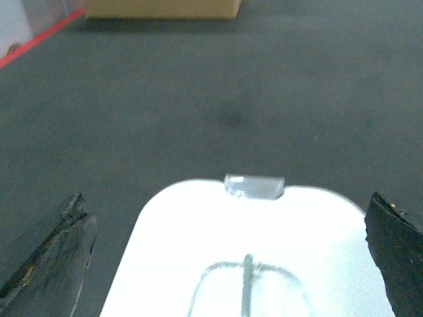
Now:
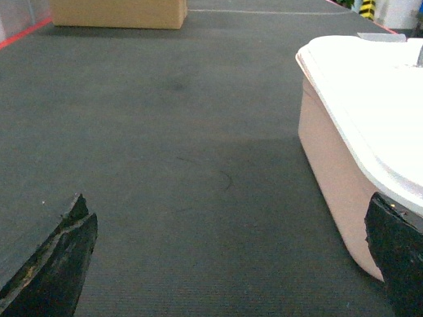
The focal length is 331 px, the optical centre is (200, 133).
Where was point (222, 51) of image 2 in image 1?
[292, 54]
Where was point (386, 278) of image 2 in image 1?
on the gripper
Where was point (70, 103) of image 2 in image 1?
[85, 149]
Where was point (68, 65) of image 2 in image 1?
[93, 79]
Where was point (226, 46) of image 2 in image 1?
[297, 44]
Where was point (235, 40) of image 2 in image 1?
[308, 34]
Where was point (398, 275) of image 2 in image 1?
on the gripper
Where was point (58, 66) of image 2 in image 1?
[81, 80]
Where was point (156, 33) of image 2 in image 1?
[205, 26]
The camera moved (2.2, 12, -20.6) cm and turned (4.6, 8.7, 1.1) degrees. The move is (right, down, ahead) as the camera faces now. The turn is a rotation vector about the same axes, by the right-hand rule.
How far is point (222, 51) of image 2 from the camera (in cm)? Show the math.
In image 1: (292, 54)
Lens distortion: small
With the camera's turn undone = (292, 54) rotated by (-4.6, -8.7, -1.1) degrees = (237, 82)
Parallax in y = 82 − 51 = 31 px
Pixels from centre = 82 − 133 = -51 px
Depth = (focal length × move down − pixels from centre × move ahead) ÷ parallax = (331 × 12 − (-51) × (-20.6)) ÷ 31 = (3972 − 1050.6) ÷ 31 = 2921.4 ÷ 31 = 94.2 cm
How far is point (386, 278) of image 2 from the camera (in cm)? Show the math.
In image 1: it moves with the camera, so can't triangulate
Depth ≈ 9.2 cm
